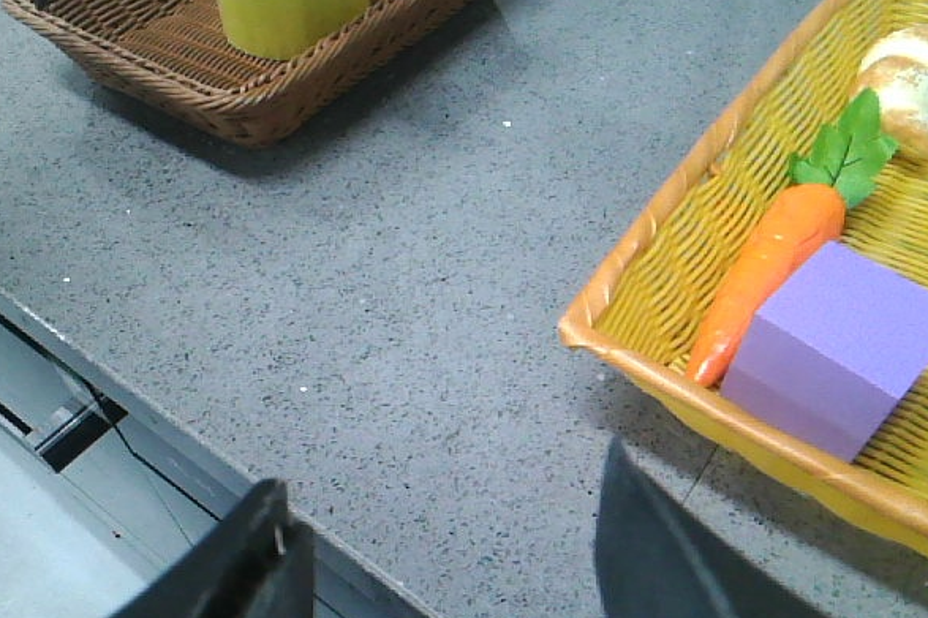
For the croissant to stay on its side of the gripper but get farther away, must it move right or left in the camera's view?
right
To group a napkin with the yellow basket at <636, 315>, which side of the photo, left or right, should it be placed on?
right
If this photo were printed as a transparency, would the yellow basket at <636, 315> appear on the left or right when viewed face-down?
left
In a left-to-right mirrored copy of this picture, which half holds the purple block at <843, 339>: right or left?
left
